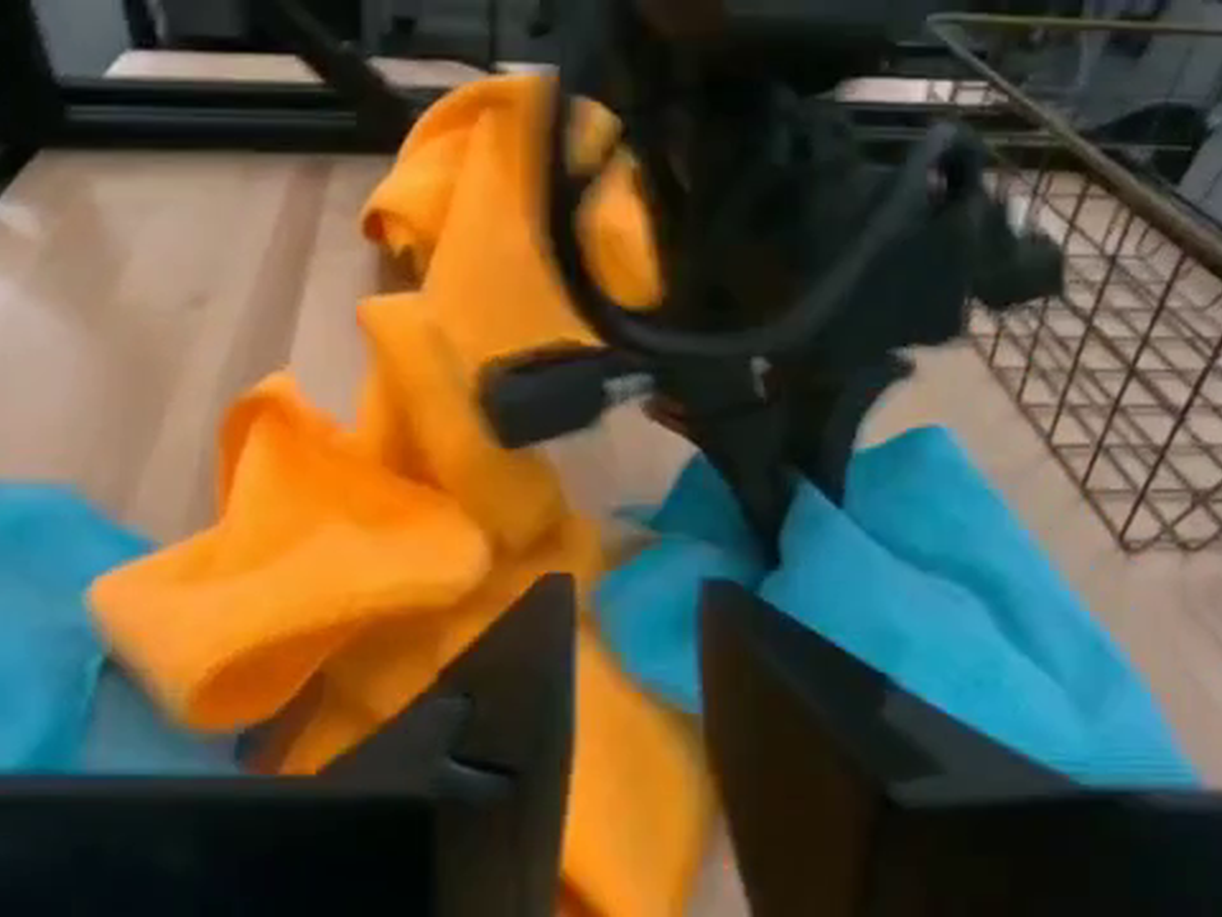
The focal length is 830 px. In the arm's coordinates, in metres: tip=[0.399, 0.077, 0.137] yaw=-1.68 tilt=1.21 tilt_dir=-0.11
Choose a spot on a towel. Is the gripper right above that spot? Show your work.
Towel: at (968, 625)
Where the gripper would land: below the image
Gap right in the image ≈ 0.110 m
Gap up in the image ≈ 0.082 m
Image right, in the arm's axes = (cos(yaw), sin(yaw)) = (cos(-1.68), sin(-1.68)) = (-0.109, -0.994)
Image up, in the arm's axes = (-sin(yaw), cos(yaw)) = (0.994, -0.109)
Move = gap right × image right + gap up × image up = 0.110 × (-0.109, -0.994) + 0.082 × (0.994, -0.109) = (0.070, -0.118) m
New position = tip + move = (0.399, 0.077) + (0.070, -0.118) = (0.469, -0.041) m
Distance to move = √(0.070² + (-0.118)²) = 0.137 m
Lined up (within 0.02 m)? 0.137 ≥ 0.02, so no
